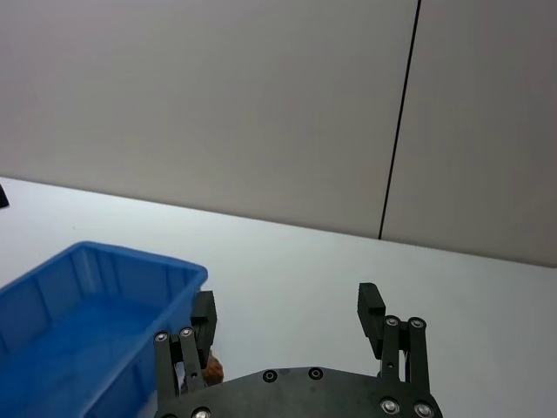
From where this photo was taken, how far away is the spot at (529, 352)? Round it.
36 cm.

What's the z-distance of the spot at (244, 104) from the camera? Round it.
56 cm.

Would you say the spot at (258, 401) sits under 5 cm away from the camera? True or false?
False.

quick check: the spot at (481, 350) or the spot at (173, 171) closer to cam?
The spot at (481, 350).

